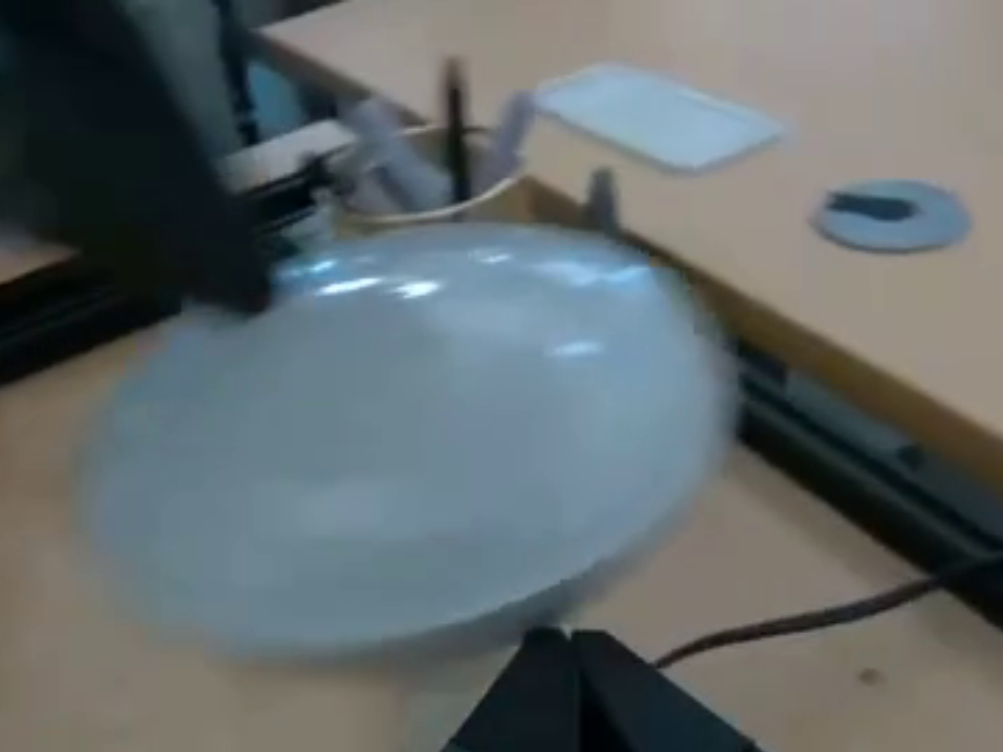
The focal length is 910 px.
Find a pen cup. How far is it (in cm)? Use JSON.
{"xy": [500, 204], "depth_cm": 33.3}
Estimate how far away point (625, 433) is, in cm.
12.9
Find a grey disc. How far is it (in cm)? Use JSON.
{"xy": [890, 218], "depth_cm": 46.1}
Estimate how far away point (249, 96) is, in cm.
231.4
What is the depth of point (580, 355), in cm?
13.7
